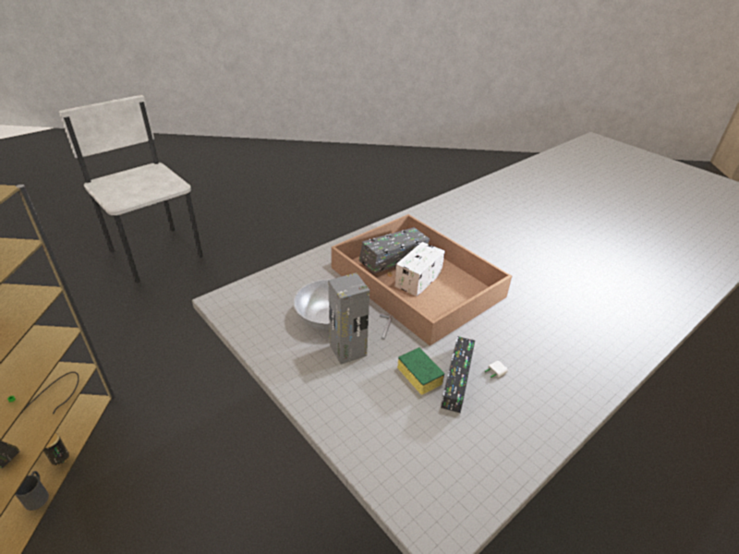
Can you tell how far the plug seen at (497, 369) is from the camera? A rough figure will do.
approximately 1.1 m
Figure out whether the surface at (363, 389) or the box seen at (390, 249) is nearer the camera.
the surface at (363, 389)
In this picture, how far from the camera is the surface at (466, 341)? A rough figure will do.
approximately 1.2 m
